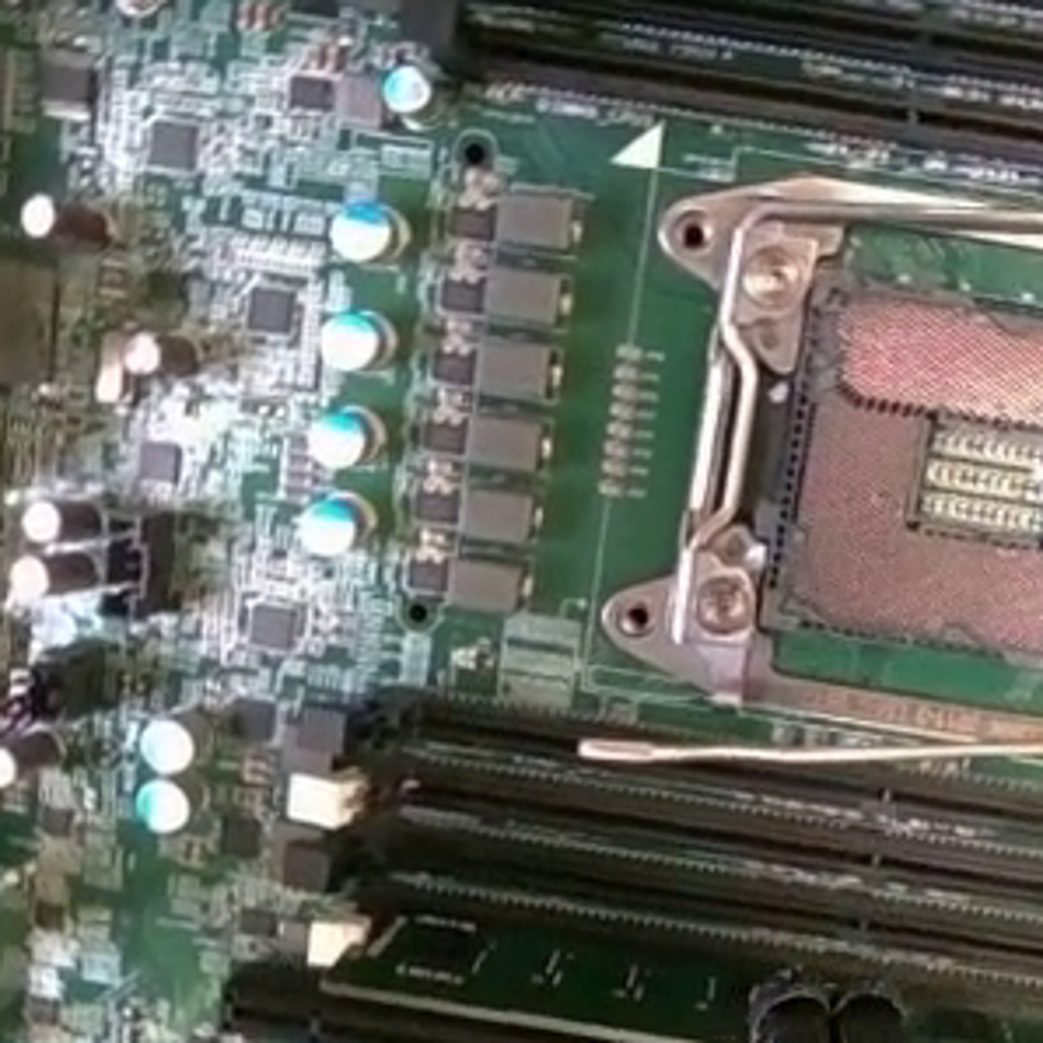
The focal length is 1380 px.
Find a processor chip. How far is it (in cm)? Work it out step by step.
Pixel: (992, 463)
Opposite edges: (971, 648), (1014, 312)
Size in the image = sqrt((1014 - 971)^2 + (648 - 312)^2) = 339 px
True size: about 4.8 cm
Distance = focal length * true size / size in the image = 1380 * 4.8 / 339 = 19.5 cm
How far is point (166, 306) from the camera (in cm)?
19.8
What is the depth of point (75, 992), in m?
0.216
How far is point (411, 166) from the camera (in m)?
0.193
